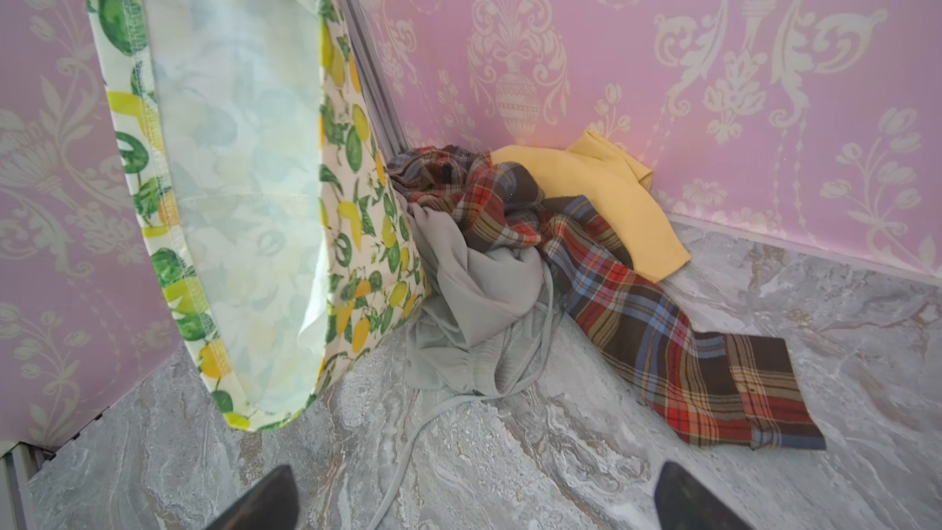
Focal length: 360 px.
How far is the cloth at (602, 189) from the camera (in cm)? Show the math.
Real size: about 23.2 cm
Endpoints: (548, 148), (689, 256)
Apparent size = sqrt((689 - 548)^2 + (256 - 148)^2) = 178 px
Distance = focal length * real size / apparent size = 360 * 23.2 / 178 = 46.9 cm
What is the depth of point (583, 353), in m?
0.400
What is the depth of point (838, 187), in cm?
38.6
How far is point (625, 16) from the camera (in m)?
0.403
